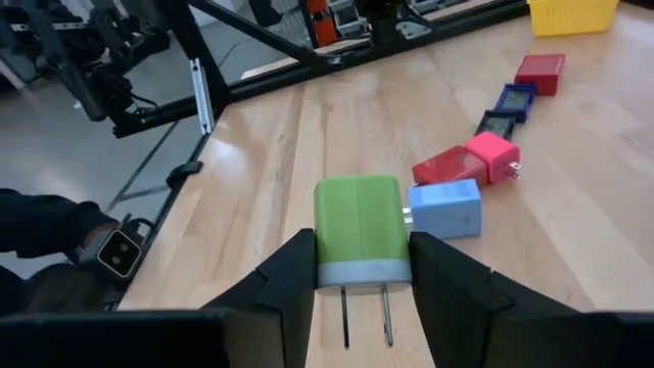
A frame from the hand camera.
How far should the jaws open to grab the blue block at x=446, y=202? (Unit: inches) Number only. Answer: 2.1
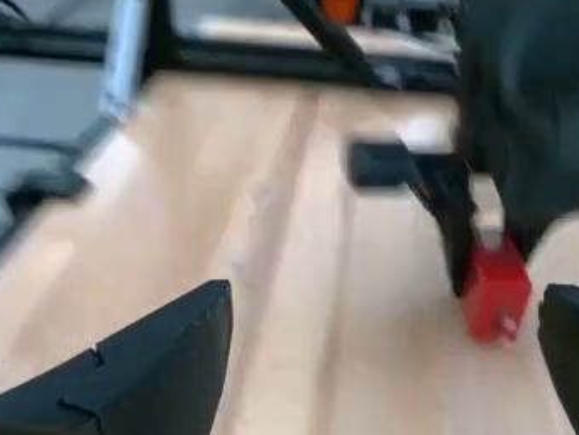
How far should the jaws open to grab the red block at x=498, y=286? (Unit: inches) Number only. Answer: 1.3
